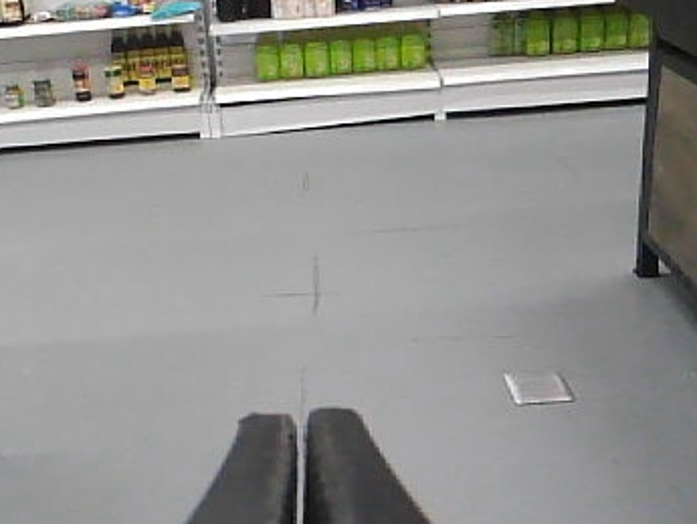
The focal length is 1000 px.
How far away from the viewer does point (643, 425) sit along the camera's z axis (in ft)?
6.160

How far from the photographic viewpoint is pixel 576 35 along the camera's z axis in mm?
4076

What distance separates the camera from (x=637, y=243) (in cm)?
248.2

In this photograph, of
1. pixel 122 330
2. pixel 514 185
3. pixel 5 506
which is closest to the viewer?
pixel 5 506

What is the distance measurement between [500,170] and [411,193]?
351 millimetres

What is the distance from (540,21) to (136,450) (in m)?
2.796

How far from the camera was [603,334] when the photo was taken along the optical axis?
7.261ft

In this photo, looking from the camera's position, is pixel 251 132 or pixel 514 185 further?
pixel 251 132

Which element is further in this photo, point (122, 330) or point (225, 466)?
point (122, 330)

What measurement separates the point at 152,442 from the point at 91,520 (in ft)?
0.795

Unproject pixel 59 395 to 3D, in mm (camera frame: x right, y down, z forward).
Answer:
(-612, 283, 2088)

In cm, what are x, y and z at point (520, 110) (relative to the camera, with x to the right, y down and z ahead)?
(67.5, -60.1, 398.9)

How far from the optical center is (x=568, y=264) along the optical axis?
2583 millimetres

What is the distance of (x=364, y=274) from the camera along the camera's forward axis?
2602 mm

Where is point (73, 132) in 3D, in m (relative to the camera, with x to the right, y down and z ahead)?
(-1.089, -0.512, 3.884)

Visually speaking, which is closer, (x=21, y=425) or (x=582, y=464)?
(x=582, y=464)

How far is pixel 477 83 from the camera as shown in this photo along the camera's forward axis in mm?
3899

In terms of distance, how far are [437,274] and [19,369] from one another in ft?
3.457

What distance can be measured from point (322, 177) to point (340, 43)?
0.861 m

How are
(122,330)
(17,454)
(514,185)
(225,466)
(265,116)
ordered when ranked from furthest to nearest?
1. (265,116)
2. (514,185)
3. (122,330)
4. (17,454)
5. (225,466)

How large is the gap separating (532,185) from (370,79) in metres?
1.066

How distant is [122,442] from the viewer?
6.246ft

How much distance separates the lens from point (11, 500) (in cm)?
174.9
